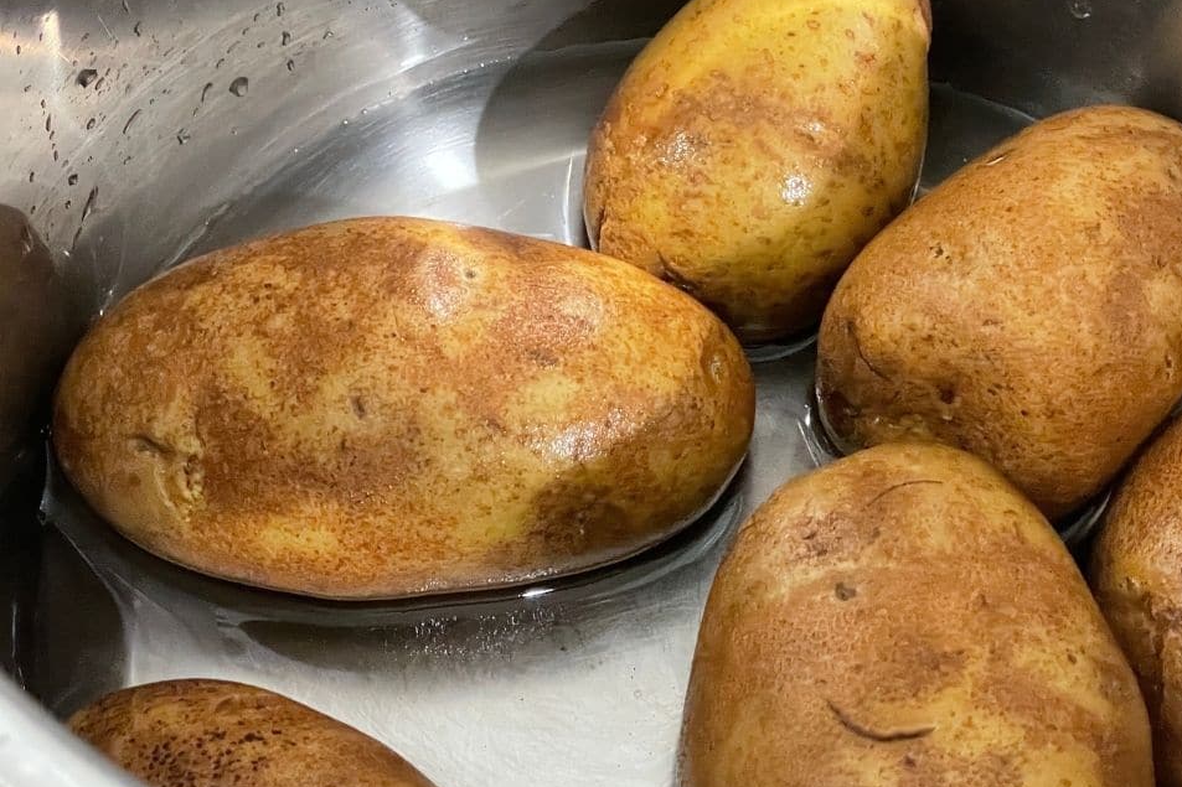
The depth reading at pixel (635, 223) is 38 cm.
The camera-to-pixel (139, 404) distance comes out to 35 cm.
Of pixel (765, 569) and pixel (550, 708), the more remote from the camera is pixel (550, 708).
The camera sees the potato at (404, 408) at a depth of 34 cm.
